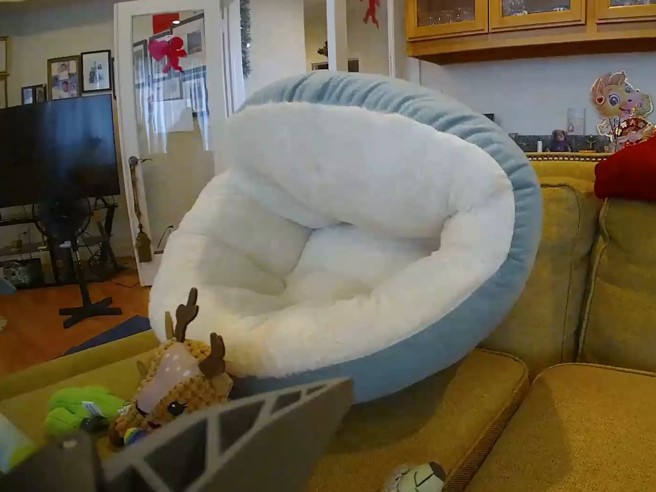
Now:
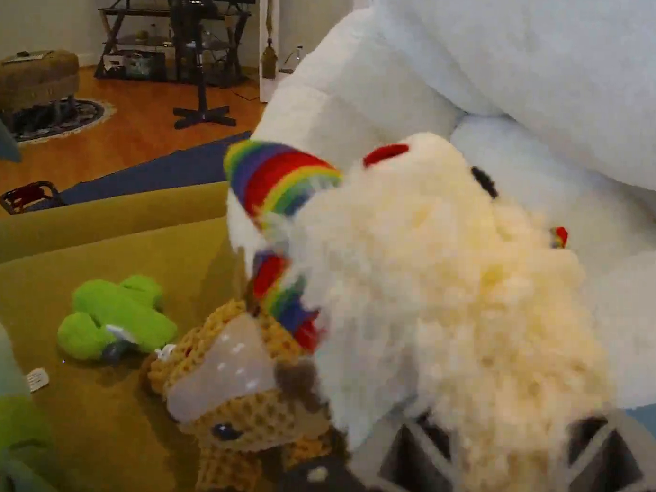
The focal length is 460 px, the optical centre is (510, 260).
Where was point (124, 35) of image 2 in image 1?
[0, 247]
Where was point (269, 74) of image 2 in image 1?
[145, 258]
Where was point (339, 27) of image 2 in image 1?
[206, 190]
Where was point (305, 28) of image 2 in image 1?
[171, 208]
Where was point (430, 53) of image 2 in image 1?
[273, 192]
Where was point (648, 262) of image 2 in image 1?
[410, 266]
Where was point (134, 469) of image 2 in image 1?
hidden
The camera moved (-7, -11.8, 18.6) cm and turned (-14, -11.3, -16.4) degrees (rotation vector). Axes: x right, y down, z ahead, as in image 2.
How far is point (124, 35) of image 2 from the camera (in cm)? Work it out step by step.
Same point in image 1: (0, 247)
Lens distortion: too large to triangulate
Depth by eye: about 335.6 cm
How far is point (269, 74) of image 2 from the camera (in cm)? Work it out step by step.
Same point in image 1: (145, 258)
Lens distortion: too large to triangulate
Depth by eye: about 324.5 cm
